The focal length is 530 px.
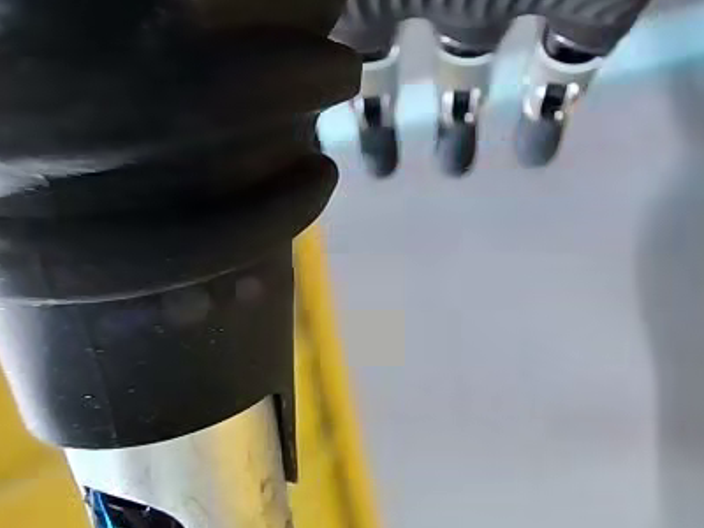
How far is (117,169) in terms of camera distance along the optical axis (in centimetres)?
6.2

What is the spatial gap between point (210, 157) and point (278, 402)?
0.045 meters

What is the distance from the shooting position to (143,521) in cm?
9.2

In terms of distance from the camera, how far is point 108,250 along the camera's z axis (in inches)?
2.45

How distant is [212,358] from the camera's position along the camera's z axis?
81 mm

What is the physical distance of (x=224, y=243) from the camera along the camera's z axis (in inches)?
2.68

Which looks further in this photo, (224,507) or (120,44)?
(224,507)

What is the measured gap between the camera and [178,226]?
65 millimetres

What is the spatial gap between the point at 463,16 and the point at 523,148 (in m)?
0.067

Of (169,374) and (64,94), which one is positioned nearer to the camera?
(64,94)

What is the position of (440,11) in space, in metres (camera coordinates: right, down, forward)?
(0.016, -0.046, 0.094)

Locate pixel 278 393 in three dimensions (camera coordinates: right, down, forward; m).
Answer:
(-0.012, 0.021, 0.090)

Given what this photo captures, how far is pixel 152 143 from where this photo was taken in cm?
6.0

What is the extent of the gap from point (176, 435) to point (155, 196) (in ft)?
0.134

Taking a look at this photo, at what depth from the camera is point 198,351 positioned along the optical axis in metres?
0.080

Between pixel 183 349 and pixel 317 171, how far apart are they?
0.106 feet

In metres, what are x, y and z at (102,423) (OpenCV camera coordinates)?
(-0.036, 0.023, 0.081)

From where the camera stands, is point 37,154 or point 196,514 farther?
point 196,514

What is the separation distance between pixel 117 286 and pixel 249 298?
19mm

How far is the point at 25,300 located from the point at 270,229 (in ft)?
0.096

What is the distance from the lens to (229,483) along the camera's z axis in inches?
3.63
